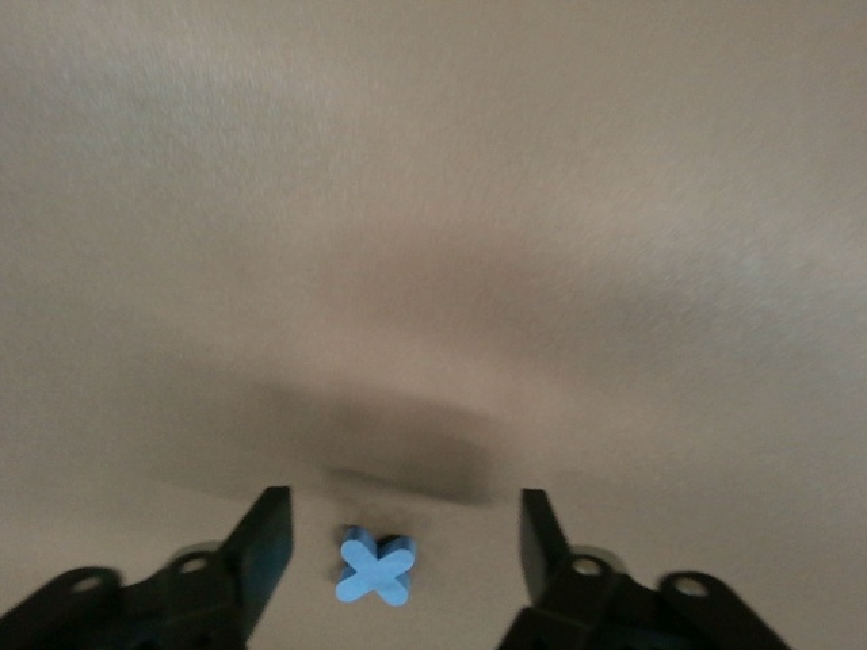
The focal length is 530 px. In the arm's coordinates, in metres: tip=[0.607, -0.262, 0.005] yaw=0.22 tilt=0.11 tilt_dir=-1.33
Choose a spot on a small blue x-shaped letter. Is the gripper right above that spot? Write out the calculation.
Small blue x-shaped letter: at (374, 569)
Spot straight below the gripper: (406, 510)
Gap right in the picture ≈ -0.011 m
Gap up in the picture ≈ -0.017 m
Picture right, in the arm's axes = (cos(yaw), sin(yaw)) = (cos(0.22), sin(0.22)) = (0.976, 0.218)
Picture up, in the arm's axes = (-sin(yaw), cos(yaw)) = (-0.218, 0.976)
Move = gap right · picture right + gap up · picture up = -0.011 · (0.976, 0.218) + (-0.017) · (-0.218, 0.976) = (-0.007, -0.019) m
Goal = tip + move = (0.607, -0.262) + (-0.007, -0.019) = (0.600, -0.281) m
Distance to move = √((-0.007)² + (-0.019)²) = 0.02025 m
Lined up (within 0.02 m)? 0.02025 ≥ 0.02, so no
